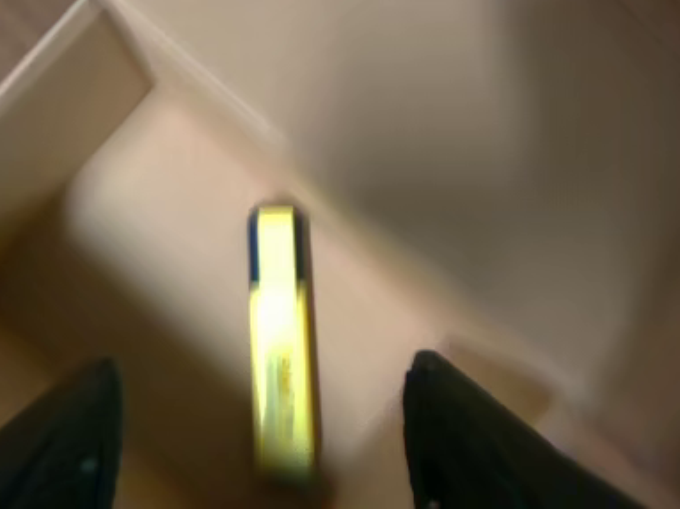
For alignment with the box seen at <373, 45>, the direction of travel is right.
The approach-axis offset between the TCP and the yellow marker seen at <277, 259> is 144 millimetres.
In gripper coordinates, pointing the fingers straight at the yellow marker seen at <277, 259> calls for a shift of 7 millimetres right and 62 millimetres down.
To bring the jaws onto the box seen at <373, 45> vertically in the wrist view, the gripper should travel 37 millimetres up.
